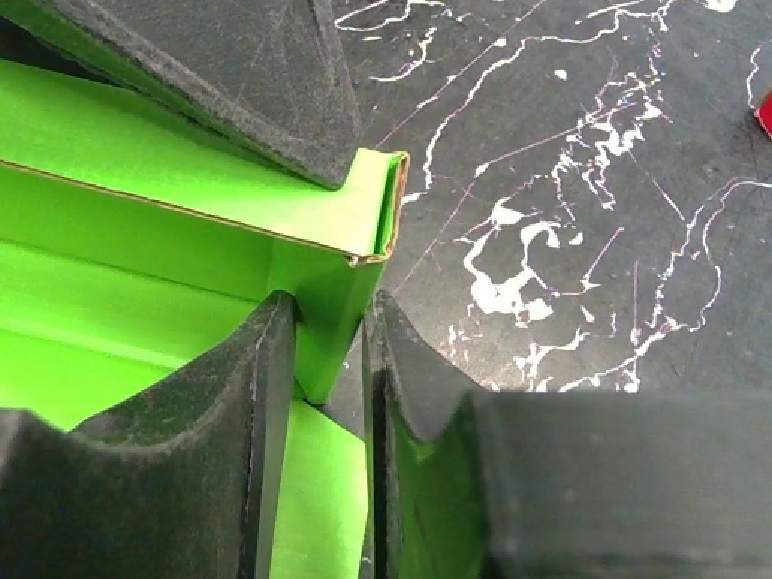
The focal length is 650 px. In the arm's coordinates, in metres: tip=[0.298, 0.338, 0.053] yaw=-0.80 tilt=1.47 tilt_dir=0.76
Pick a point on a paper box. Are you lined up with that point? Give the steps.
Paper box: at (65, 238)
Going straight down, the gripper lands at: (324, 303)
Gap right in the picture ≈ -0.068 m
Gap up in the picture ≈ 0.026 m
Picture right, in the arm's axes = (cos(yaw), sin(yaw)) = (cos(-0.80), sin(-0.80)) = (0.697, -0.717)
Picture up, in the arm's axes = (-sin(yaw), cos(yaw)) = (0.717, 0.697)
Move = gap right × picture right + gap up × picture up = -0.068 × (0.697, -0.717) + 0.026 × (0.717, 0.697) = (-0.029, 0.067) m
New position = tip + move = (0.298, 0.338) + (-0.029, 0.067) = (0.269, 0.405) m
Length of the move = √((-0.029)² + 0.067²) = 0.073 m
Lined up (within 0.02 m)? 0.073 ≥ 0.02, so no
